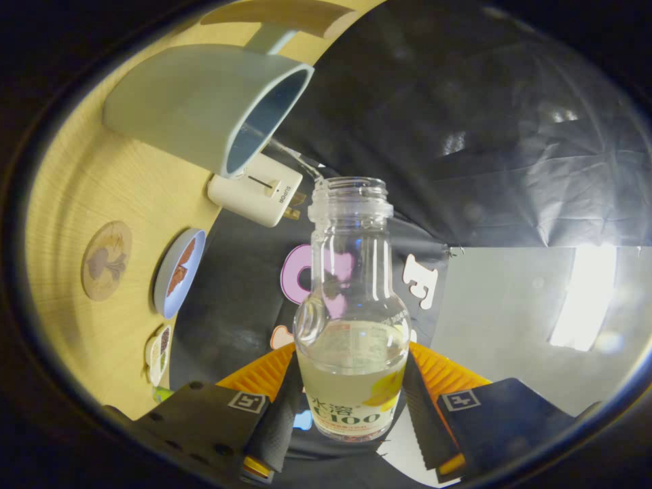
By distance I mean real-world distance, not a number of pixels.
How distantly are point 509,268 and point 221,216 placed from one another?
1887 mm

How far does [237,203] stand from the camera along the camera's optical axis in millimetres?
409

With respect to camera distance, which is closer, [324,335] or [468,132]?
[324,335]

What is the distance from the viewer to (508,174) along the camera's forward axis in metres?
0.632

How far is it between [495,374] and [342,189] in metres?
1.879

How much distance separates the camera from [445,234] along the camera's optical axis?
1453 mm

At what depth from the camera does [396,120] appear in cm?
65.5

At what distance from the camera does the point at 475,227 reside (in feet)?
3.765

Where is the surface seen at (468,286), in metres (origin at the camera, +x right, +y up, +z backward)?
(1.141, -0.391, -1.509)

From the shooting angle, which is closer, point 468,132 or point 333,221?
point 333,221

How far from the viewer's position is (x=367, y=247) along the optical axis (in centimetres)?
9.6

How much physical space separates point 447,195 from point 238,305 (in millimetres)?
1107

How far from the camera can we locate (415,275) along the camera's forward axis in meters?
1.387

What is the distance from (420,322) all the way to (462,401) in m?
1.515

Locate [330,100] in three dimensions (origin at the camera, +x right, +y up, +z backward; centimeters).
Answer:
(-0.8, 60.0, -64.7)

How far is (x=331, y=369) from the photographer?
0.089 m

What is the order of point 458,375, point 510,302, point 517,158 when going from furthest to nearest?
point 510,302 → point 517,158 → point 458,375

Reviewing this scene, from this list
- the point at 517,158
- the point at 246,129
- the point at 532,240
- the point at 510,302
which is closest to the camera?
the point at 246,129

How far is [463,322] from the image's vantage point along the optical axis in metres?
1.409

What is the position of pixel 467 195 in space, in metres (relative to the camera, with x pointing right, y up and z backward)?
(0.680, 0.284, -0.909)

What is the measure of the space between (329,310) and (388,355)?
0.038m

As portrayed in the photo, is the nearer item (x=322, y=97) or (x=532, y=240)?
(x=322, y=97)

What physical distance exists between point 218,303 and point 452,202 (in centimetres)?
120.7
